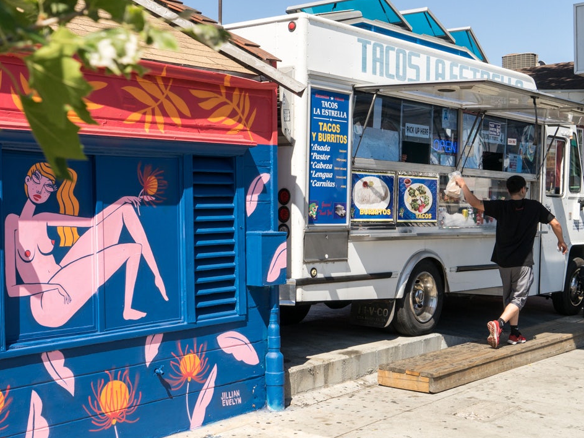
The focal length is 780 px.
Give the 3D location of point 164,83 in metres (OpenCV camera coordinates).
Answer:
(-0.90, -0.96, 5.53)

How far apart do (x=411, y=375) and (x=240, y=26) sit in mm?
3664

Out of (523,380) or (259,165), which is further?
(523,380)

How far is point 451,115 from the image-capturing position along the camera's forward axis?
9.00 meters

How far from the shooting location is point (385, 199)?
26.3 feet

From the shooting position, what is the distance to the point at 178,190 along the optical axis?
580cm

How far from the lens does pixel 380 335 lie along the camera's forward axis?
28.6 ft

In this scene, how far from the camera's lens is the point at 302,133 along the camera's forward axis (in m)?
7.09

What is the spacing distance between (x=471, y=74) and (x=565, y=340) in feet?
10.7

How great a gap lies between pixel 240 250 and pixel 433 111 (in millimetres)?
3425

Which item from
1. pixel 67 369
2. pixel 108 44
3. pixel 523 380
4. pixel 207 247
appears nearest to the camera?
pixel 108 44

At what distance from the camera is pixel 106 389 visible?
5.27 m

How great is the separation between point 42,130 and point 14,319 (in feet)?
12.7

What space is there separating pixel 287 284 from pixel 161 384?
5.91ft

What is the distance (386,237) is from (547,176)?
384 cm

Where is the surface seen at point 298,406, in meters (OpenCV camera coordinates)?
(0.05, 1.58, 6.61)

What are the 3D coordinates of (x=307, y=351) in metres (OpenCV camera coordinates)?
(0.16, 1.32, 7.84)

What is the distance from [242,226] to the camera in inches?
246

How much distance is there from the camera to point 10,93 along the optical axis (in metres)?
4.69

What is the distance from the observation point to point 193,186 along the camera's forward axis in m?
5.90

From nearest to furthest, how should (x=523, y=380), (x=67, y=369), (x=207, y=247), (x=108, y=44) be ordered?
1. (x=108, y=44)
2. (x=67, y=369)
3. (x=207, y=247)
4. (x=523, y=380)

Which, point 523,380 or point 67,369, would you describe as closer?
point 67,369

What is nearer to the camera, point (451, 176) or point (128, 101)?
point (128, 101)
